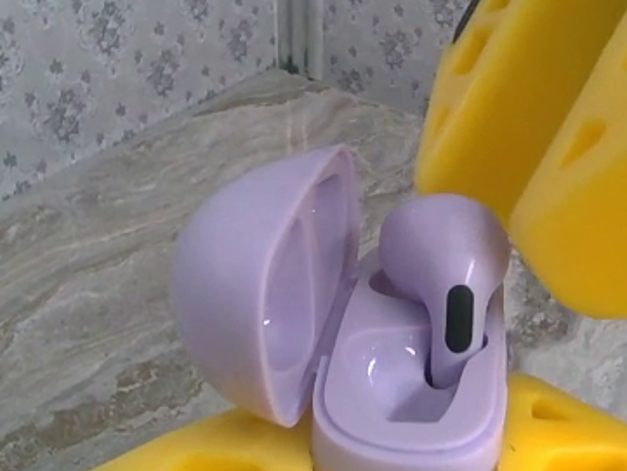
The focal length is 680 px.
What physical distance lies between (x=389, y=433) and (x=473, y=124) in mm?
56

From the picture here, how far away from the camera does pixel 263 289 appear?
0.065 meters

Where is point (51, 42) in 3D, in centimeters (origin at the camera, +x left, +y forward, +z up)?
(21.9, 58.4, 16.2)

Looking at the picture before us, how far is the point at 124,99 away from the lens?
671 millimetres

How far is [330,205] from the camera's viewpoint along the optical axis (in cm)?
9.5

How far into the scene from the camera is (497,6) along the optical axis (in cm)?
11.5

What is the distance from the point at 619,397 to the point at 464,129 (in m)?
0.370

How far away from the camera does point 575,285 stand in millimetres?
74

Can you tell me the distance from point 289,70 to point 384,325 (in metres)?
0.798

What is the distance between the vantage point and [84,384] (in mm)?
428

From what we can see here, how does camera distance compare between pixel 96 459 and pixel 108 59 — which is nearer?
pixel 96 459

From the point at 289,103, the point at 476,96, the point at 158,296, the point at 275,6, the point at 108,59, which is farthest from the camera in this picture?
the point at 275,6

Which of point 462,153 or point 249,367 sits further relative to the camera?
point 462,153

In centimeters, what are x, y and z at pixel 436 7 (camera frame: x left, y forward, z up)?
(-13.4, 71.4, 24.8)

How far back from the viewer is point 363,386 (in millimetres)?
72

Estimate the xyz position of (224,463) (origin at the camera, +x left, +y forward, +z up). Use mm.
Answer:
(9, 73, -23)

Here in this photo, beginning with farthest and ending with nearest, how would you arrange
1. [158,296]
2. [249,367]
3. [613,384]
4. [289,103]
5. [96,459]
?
[289,103] → [158,296] → [613,384] → [96,459] → [249,367]

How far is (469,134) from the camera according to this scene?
10.5 centimetres

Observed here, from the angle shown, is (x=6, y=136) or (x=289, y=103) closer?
(x=6, y=136)

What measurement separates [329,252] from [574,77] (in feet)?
0.170

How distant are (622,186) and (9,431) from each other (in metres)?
0.408

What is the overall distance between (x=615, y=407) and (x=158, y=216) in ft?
1.194

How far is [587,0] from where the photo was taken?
105 mm
